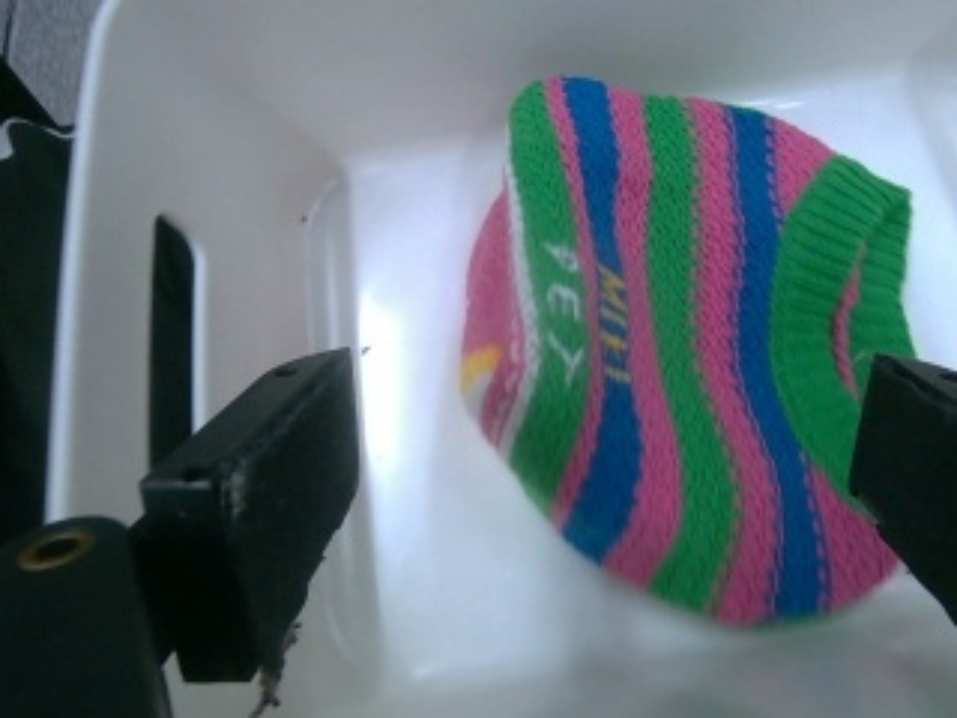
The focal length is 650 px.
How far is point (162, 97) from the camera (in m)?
0.165
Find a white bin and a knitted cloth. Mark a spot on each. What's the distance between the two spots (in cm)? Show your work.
White bin: at (291, 121), depth ≈ 21.2 cm
Knitted cloth: at (683, 288), depth ≈ 19.5 cm
Difference across the image ≈ 13.7 cm
Depth difference = 21.2 - 19.5 = 1.7 cm
Distance = sqrt(difference across the image^2 + depth difference^2) = sqrt(13.7^2 + 1.7^2) = 13.8 cm
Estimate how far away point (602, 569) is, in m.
0.193
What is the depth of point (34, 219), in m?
0.260
